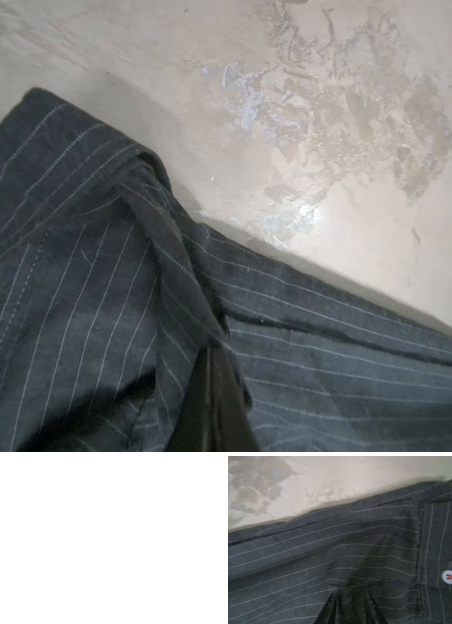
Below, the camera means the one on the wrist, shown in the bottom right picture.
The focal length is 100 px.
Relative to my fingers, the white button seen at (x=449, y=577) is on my right.
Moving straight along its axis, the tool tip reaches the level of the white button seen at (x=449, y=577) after 0.8 centimetres.
